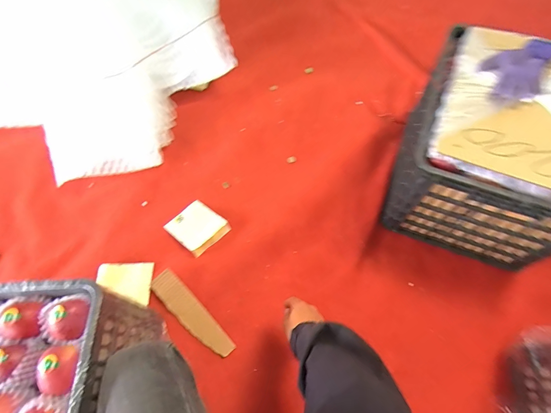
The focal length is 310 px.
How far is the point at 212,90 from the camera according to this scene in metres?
1.072

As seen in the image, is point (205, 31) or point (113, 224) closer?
point (113, 224)

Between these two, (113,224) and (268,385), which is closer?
(268,385)

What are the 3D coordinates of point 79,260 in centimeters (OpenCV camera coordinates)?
(-52.1, 14.3, 82.4)

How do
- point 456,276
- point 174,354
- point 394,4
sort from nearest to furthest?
point 174,354 < point 456,276 < point 394,4

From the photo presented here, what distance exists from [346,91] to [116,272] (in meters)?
0.934

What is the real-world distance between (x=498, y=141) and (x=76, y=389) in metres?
0.844

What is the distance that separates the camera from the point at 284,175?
951mm

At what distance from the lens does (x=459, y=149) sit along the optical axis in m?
0.608

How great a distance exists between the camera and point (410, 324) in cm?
74.5

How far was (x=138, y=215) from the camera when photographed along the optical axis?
2.918 feet

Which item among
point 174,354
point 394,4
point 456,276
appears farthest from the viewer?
point 394,4

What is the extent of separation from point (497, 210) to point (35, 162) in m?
1.212

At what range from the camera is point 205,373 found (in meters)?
0.719

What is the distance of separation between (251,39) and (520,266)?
1.132 metres

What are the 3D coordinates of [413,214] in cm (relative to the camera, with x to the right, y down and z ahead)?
(34.7, 2.1, 77.8)

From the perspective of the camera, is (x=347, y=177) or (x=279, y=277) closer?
(x=279, y=277)

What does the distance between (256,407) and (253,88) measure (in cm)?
94.3

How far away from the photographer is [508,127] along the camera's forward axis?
0.626 meters

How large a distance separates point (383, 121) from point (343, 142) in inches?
6.78

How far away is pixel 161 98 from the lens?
3.446 ft

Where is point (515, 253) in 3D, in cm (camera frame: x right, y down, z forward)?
(57.6, 11.2, 74.3)

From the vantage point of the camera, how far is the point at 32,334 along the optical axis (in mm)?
510
